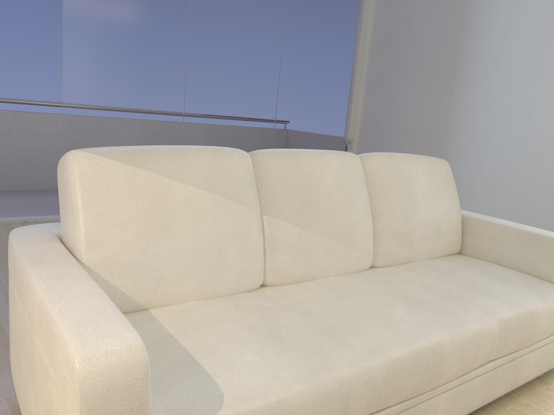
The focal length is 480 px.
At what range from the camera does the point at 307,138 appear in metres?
5.08

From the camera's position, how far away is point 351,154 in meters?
2.05

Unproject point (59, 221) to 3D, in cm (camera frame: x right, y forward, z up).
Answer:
(-169, 373, -11)

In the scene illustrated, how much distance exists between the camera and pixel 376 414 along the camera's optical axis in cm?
133

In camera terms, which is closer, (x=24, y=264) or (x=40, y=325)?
(x=40, y=325)

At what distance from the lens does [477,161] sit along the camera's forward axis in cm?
431

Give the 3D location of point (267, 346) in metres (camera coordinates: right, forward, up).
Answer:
(-0.03, 1.27, -0.37)

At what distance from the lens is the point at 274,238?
1.73 meters

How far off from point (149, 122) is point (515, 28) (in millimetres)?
3147

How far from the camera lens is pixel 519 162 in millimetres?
4011

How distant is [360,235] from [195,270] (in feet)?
2.49

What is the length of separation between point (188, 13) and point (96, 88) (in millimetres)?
1016

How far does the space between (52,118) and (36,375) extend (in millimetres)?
4046

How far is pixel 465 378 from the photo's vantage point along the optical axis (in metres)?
1.58

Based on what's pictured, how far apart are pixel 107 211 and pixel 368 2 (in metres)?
4.60

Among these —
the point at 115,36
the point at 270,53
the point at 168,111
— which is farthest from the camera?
the point at 270,53

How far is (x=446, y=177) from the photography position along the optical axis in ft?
7.86

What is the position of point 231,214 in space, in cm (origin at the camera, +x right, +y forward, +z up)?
(-15, 161, -2)

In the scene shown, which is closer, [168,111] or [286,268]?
[286,268]

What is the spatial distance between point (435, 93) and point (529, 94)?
901 millimetres

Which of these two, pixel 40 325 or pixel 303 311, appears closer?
pixel 40 325

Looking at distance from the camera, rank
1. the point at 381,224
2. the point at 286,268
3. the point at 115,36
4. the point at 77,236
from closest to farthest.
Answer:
the point at 77,236, the point at 286,268, the point at 381,224, the point at 115,36

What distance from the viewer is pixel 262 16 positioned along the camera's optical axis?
445 centimetres
